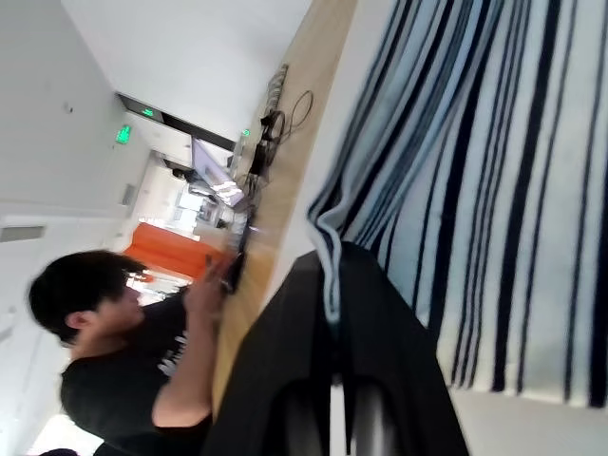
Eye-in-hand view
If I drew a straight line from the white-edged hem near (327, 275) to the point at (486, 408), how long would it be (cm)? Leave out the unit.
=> 9.1
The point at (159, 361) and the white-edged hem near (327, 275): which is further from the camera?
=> point at (159, 361)
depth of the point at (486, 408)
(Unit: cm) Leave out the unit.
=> 10.9
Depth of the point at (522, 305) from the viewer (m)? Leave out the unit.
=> 0.100
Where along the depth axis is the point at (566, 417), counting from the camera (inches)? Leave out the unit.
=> 3.9
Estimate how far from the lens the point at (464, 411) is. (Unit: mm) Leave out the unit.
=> 113
